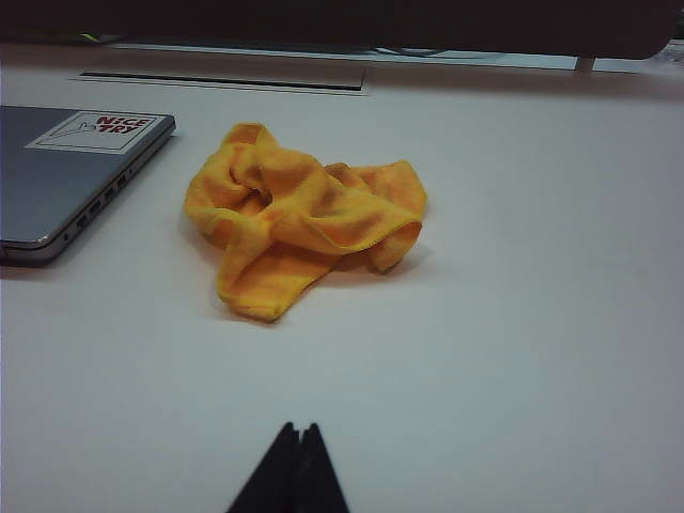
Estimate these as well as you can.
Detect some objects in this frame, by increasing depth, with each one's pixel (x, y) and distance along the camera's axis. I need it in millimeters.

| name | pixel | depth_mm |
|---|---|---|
| yellow cloth | [282, 219] | 319 |
| gray laptop | [59, 168] | 392 |

